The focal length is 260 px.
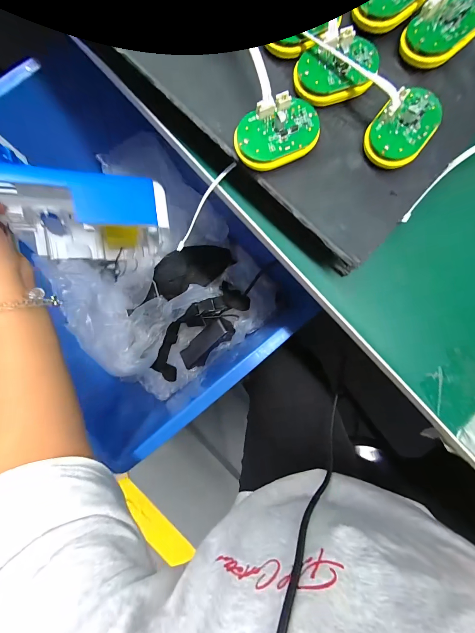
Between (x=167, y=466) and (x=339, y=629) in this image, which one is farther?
(x=167, y=466)

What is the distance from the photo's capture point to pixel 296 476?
33.2cm

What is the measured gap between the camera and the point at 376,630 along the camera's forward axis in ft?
0.526

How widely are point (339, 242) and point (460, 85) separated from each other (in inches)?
5.78

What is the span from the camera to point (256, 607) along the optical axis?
165 mm

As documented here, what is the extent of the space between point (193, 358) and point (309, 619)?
17.38 inches

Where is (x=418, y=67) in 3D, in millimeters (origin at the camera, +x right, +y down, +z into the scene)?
(126, -173, 178)

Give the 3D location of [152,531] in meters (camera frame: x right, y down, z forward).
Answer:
(-0.287, 0.732, 0.869)

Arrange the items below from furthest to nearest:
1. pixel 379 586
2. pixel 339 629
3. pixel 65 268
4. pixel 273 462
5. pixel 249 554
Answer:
pixel 65 268 > pixel 273 462 > pixel 249 554 > pixel 379 586 > pixel 339 629

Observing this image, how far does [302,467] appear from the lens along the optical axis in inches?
17.37

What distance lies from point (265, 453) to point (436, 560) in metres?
0.287

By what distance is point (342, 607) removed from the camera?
16.6 centimetres

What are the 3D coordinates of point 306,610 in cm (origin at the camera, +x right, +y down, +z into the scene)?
(4.2, 18.0, 15.6)

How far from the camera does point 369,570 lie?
185 millimetres

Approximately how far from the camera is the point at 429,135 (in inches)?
6.44

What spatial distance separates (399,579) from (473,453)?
0.107 meters

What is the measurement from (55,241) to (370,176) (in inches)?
13.61

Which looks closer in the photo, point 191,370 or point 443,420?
point 443,420

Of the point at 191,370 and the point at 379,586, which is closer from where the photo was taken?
the point at 379,586

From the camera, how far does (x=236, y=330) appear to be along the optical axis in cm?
51.4

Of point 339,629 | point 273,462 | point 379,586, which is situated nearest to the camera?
point 339,629

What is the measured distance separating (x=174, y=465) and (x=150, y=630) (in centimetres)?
84.6

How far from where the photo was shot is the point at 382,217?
0.176 metres
